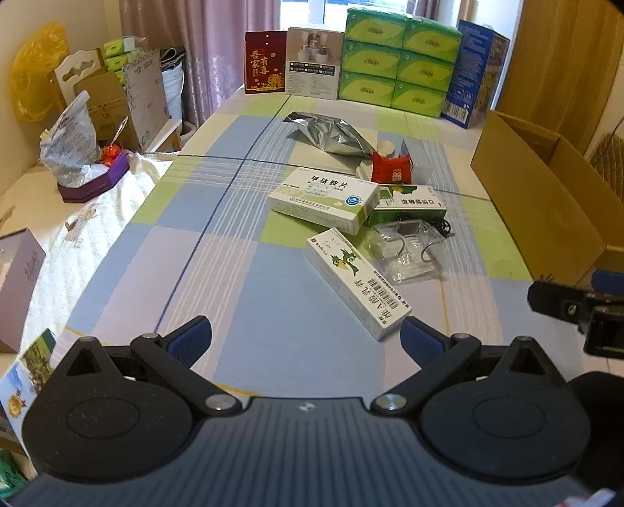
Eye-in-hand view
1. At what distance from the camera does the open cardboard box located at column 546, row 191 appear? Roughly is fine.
Depth: 29 centimetres.
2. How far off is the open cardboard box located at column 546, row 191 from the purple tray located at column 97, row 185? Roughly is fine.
Estimated: 116 centimetres.
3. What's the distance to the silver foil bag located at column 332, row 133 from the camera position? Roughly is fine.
The silver foil bag located at column 332, row 133 sits about 45 centimetres away.
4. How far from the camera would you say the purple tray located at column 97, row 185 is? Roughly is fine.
The camera is 79 centimetres from the purple tray located at column 97, row 185.
